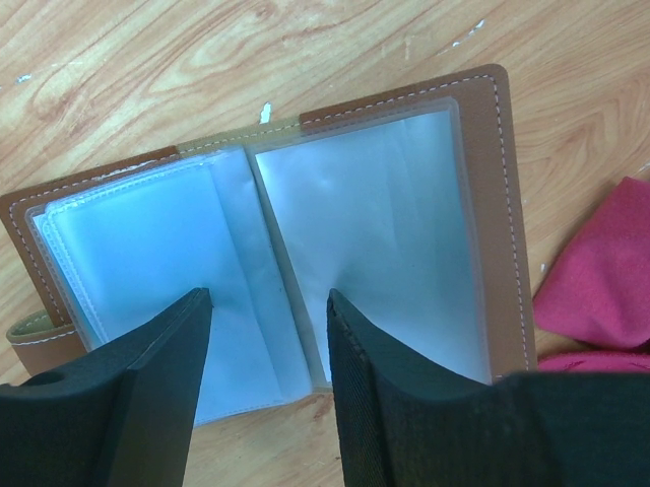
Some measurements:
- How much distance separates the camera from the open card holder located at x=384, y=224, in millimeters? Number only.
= 136
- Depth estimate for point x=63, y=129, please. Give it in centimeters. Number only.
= 13.0
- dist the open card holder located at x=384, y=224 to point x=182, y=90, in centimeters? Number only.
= 7.6
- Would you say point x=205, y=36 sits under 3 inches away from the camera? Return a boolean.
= false
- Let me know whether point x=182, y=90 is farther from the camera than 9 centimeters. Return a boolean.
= true
